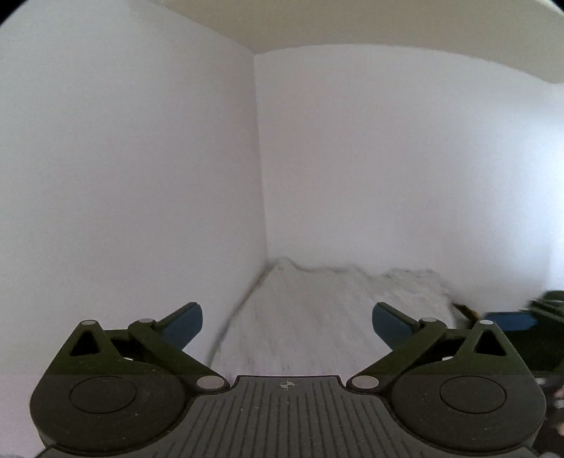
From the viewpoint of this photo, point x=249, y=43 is 31.4 centimetres away.
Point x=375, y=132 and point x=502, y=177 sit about 22.8 centimetres from each other.
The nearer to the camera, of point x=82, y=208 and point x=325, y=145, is point x=82, y=208.
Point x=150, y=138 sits 19.8 centimetres from the camera.
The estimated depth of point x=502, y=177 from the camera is 31.5 centimetres.
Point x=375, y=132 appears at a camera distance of 35.6 centimetres.
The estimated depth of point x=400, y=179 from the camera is 37.2 centimetres.
